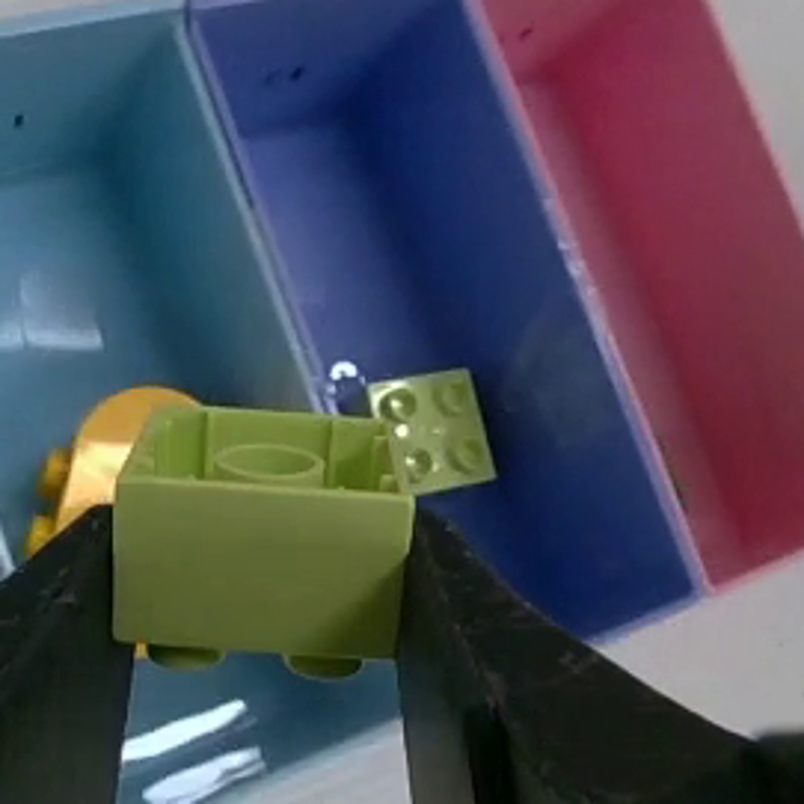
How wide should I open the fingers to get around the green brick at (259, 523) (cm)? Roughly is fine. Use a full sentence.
To fit around the green brick at (259, 523), the fingers should spread 3 centimeters.
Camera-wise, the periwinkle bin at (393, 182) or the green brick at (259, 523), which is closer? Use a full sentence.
Of the periwinkle bin at (393, 182) and the green brick at (259, 523), the one in front from the camera's view is the green brick.
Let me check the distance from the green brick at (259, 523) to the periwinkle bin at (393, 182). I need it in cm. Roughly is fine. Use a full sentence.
In the real scene, the green brick at (259, 523) and the periwinkle bin at (393, 182) are separated by 23 centimeters, point to point.
